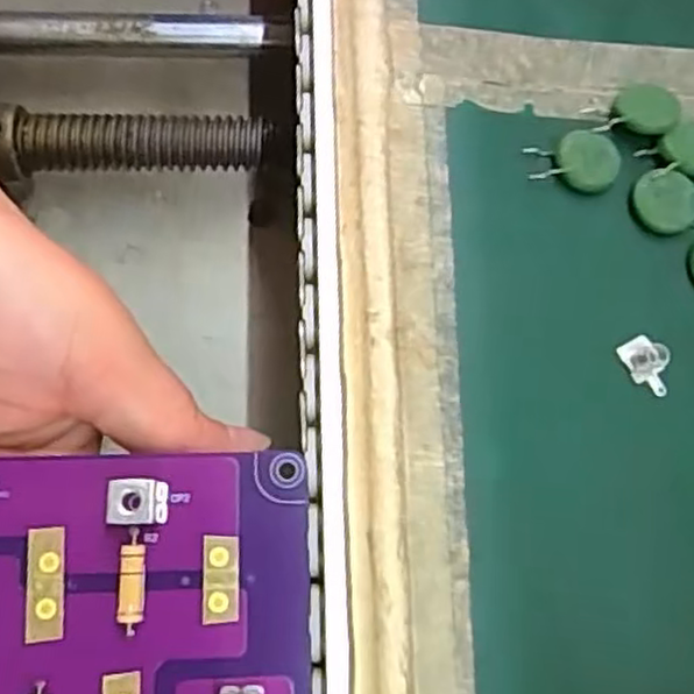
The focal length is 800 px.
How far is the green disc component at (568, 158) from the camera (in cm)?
20.8
